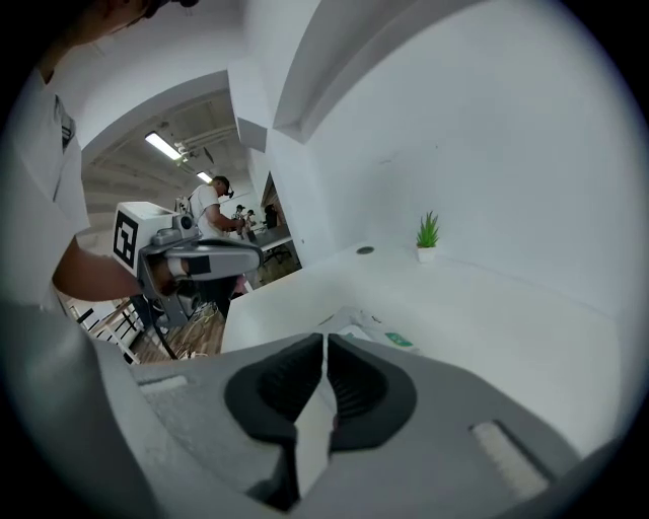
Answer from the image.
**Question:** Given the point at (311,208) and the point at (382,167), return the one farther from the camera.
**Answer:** The point at (311,208).

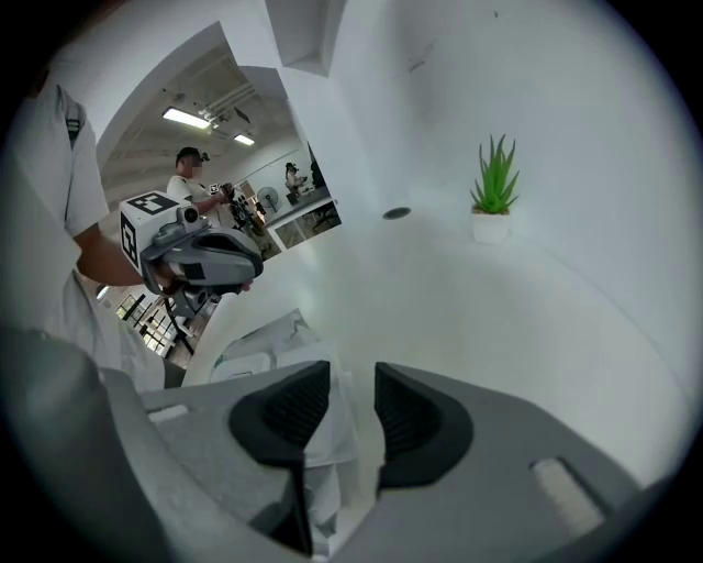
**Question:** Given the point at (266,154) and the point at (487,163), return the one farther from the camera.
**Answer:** The point at (266,154).

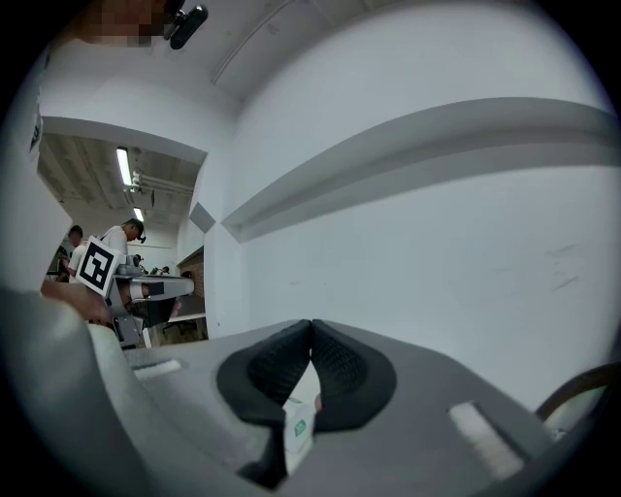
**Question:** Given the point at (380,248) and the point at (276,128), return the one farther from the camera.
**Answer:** The point at (276,128).

